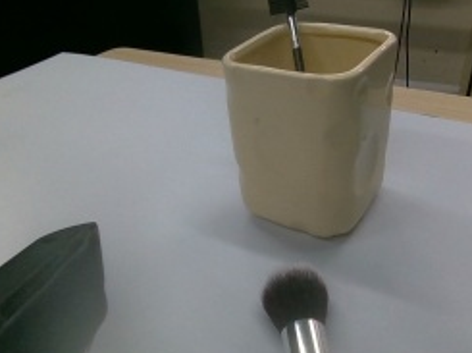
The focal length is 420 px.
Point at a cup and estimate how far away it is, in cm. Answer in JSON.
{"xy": [311, 124], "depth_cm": 21.4}
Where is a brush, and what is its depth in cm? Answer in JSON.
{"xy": [305, 340], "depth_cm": 19.3}
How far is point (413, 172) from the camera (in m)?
0.316
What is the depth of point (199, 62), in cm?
61.3
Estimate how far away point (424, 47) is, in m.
1.367
